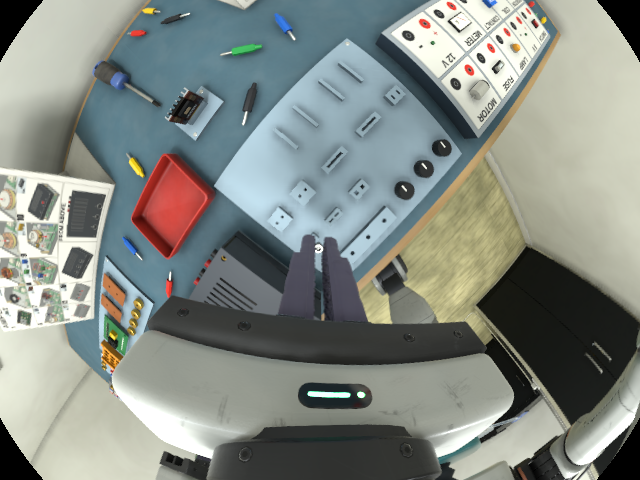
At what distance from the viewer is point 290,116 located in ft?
0.734

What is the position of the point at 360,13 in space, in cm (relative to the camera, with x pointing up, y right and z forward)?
(29.6, 5.3, 17.6)

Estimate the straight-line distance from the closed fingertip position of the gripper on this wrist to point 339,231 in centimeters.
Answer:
7.1

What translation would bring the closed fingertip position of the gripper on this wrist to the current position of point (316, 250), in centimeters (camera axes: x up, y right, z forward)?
(-0.2, -0.2, -0.3)

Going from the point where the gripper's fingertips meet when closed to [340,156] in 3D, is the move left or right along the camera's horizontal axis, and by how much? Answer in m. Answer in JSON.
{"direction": "right", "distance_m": 0.024}

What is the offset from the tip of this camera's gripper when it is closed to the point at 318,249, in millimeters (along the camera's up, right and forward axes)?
(-2, 0, 0)

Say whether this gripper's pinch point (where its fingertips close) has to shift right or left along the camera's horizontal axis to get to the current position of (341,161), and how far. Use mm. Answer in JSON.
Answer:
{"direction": "right", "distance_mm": 26}

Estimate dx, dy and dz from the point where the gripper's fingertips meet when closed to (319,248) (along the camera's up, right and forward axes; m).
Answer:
(-0.001, 0.001, -0.001)

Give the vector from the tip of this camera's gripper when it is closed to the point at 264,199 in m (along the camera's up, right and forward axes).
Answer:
(0.056, -0.065, 0.048)

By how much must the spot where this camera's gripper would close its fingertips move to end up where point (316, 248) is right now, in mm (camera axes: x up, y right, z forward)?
(-1, -2, -3)

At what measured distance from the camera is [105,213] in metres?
0.250

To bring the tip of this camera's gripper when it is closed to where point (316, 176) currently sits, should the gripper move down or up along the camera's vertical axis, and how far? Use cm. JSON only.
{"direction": "up", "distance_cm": 8.1}

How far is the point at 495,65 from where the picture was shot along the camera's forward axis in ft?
0.529

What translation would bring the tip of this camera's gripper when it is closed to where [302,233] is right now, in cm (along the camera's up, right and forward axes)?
(1.5, -2.0, 6.4)

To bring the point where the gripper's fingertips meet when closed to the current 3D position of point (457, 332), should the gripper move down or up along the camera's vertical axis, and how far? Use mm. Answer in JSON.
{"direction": "down", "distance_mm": 31}

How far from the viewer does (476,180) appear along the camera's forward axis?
3.369ft

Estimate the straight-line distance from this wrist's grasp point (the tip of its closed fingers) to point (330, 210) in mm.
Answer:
71
